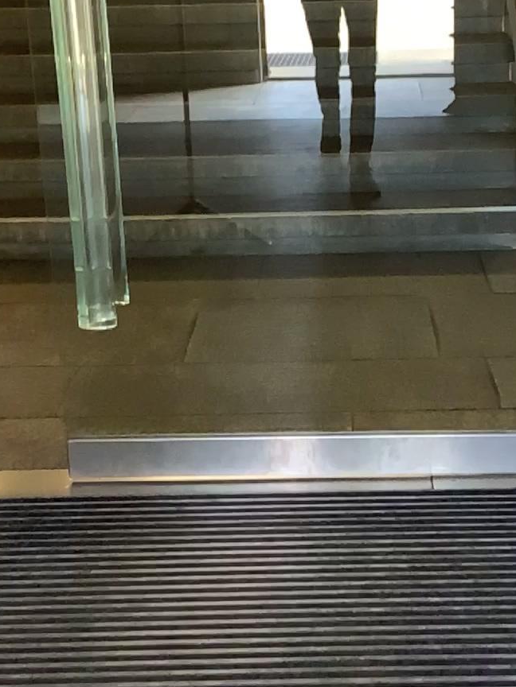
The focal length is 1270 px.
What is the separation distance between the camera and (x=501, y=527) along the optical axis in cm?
281

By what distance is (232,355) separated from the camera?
374 cm

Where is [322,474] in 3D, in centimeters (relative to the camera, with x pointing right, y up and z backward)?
(15, -30, -297)

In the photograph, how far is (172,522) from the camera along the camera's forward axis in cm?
291

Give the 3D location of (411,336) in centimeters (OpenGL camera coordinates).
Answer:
(47, 2, -385)

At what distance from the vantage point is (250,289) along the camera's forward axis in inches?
171

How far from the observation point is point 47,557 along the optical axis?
2.79m

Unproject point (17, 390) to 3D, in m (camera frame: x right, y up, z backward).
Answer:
(-0.67, -0.13, -3.61)

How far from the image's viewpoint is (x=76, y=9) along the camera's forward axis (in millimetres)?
2765

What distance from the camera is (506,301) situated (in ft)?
13.6

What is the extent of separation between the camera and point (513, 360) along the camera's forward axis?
3646 millimetres

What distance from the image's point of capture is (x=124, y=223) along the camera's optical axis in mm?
4833
